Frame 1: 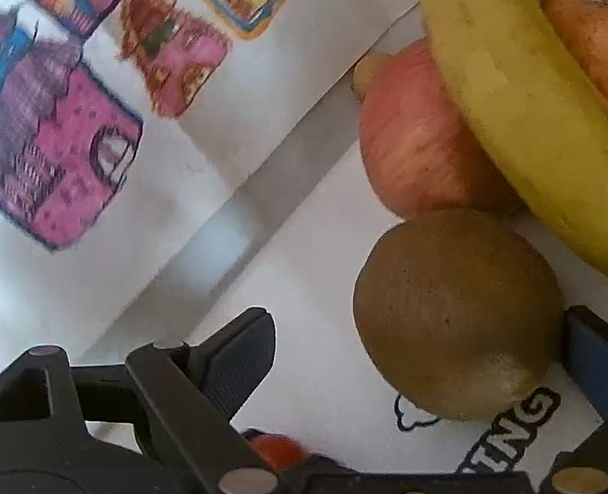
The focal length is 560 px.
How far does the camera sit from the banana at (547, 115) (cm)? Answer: 11.8cm.
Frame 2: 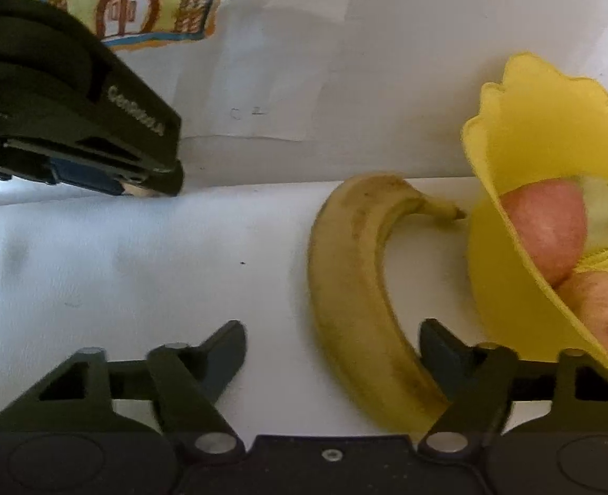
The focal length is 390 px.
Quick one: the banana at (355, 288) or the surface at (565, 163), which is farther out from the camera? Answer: The surface at (565, 163).
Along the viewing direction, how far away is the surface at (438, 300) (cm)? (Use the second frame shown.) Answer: 19.6cm.
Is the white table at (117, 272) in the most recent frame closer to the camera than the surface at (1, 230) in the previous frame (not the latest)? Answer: Yes.
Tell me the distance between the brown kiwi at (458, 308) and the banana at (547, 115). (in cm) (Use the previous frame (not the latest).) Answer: 5.1cm.
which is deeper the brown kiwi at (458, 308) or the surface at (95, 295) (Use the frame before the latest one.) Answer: The surface at (95, 295).
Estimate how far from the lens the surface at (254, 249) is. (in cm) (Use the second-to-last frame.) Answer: 29.0cm.
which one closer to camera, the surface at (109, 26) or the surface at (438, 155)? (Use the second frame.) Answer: The surface at (109, 26).
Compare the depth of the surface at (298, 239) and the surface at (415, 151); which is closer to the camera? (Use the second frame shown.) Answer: The surface at (298, 239).
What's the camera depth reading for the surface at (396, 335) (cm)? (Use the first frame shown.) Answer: 14.1cm.
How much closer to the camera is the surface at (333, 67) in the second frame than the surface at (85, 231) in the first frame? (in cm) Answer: 6.3cm.
